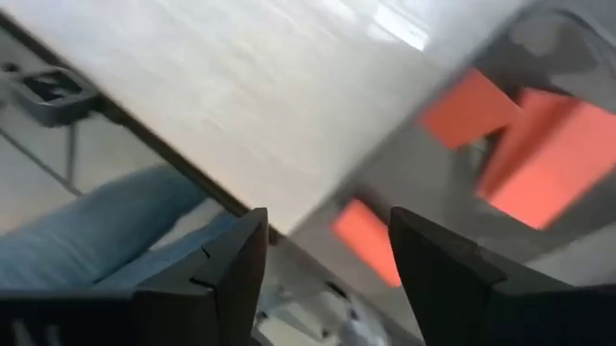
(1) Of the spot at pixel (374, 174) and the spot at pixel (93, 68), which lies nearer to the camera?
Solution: The spot at pixel (374, 174).
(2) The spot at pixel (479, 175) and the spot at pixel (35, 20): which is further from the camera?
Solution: The spot at pixel (35, 20).
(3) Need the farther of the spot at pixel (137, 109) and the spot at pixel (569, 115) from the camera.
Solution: The spot at pixel (137, 109).
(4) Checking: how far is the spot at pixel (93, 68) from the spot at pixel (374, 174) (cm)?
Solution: Approx. 27.3 cm.
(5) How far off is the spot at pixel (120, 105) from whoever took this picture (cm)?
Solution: Approx. 29.6 cm.
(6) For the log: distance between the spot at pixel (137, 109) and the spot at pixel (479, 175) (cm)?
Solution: Approx. 28.7 cm.
